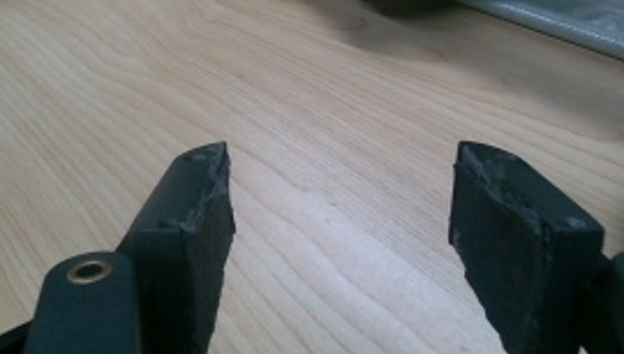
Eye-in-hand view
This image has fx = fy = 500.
- What is the distance between the camera and the spot at pixel (504, 292) (cm)? No need to be exact.
- roughly 8 cm
- Let me know the depth of the spot at pixel (331, 204). Use cm. No need to be exact.
- roughly 21 cm
- Order the spot at pixel (511, 10) and the spot at pixel (461, 332) by distance to the camera: which is closest?
- the spot at pixel (461, 332)
- What's the depth to the spot at pixel (435, 63) (cm)? No need to be exact.
- roughly 24 cm
- Identify whichever of the spot at pixel (229, 288) and the spot at pixel (162, 63) lies farther from the camera.
- the spot at pixel (162, 63)
- What is the Euclidean distance between the spot at pixel (229, 288) and the spot at pixel (461, 332) (cm)? No need to be exact.
- roughly 9 cm
